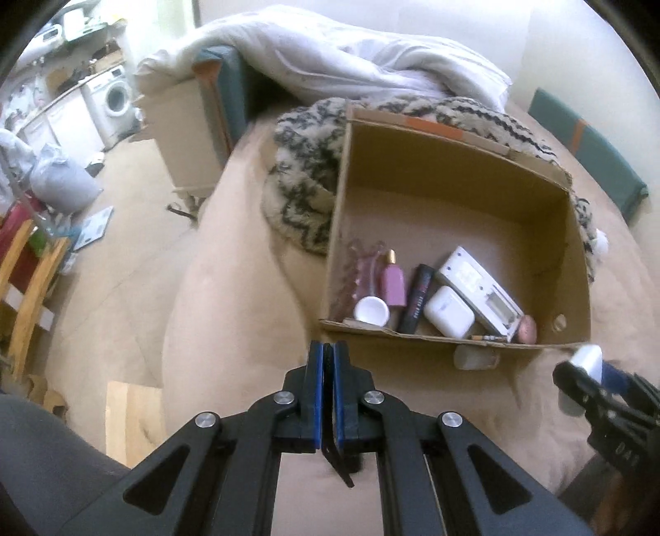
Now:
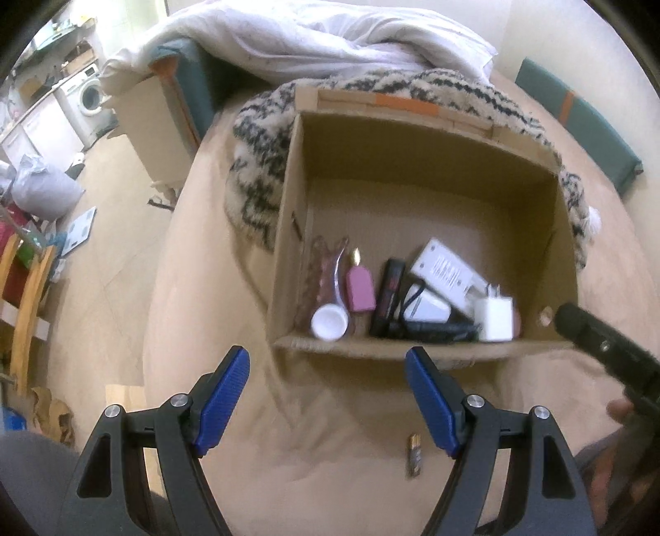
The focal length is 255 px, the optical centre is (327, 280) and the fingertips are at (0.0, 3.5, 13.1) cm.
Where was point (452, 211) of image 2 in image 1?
[475, 225]
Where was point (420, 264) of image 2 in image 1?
[448, 267]
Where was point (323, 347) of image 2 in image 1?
[373, 328]
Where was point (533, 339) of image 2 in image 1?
[548, 344]
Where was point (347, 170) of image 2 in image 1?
[384, 182]
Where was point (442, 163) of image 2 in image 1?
[469, 183]
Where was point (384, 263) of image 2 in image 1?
[415, 268]
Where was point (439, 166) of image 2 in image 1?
[466, 186]
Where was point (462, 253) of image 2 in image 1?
[484, 262]
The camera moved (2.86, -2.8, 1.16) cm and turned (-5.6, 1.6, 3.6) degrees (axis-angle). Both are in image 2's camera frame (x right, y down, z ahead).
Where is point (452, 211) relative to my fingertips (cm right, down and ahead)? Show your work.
Match in image 1: (475, 225)
Lens distortion: too large to triangulate
Depth by eye: about 26.8 cm
Right of the camera: about 14.8 cm
Down from the camera: about -8.2 cm
Offset = (right, down, depth) - fingertips = (14.8, -8.2, 26.8) - (0.0, 3.5, 13.1) = (14.8, -11.7, 13.7) cm
Between the fingers? no
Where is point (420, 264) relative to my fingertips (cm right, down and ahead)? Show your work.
Match in image 1: (448, 267)
Lens distortion: small
With the camera's turn undone = (448, 267) rotated by (5.6, -1.6, -3.6) degrees = (439, 235)
Shift in y = 235 - 264 = -29 px
Pixels from centre = 235 - 280 = -45 px
Depth = (focal length * move down - pixels from centre * move ahead) / shift = (255 * (-2.8) - (-45) * 1.16) / (-29) = (-714 - (-52.2)) / (-29) = -661.8 / (-29) = 22.8 cm
Right of the camera: about 8.7 cm
Down from the camera: about -1.6 cm
Offset = (right, down, depth) - fingertips = (8.7, -1.6, 22.8) - (0.0, 3.5, 13.1) = (8.7, -5.1, 9.7) cm
Between the fingers? no
